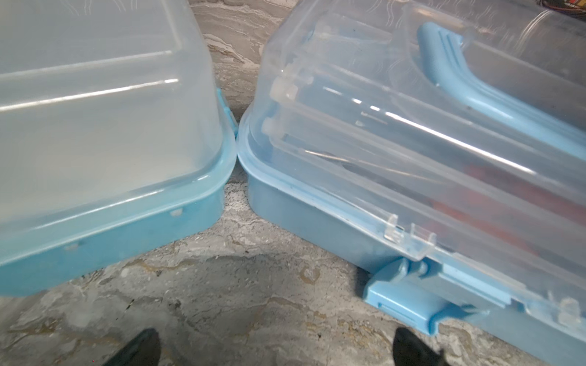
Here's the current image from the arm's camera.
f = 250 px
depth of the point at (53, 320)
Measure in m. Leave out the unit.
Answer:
0.138
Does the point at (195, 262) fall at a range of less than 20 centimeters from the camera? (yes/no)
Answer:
yes
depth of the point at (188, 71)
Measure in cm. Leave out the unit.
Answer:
8.7
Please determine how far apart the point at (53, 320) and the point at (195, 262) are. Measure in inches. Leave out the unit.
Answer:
3.2
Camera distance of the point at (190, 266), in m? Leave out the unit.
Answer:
0.164
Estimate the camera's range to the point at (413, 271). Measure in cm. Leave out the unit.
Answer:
13.9
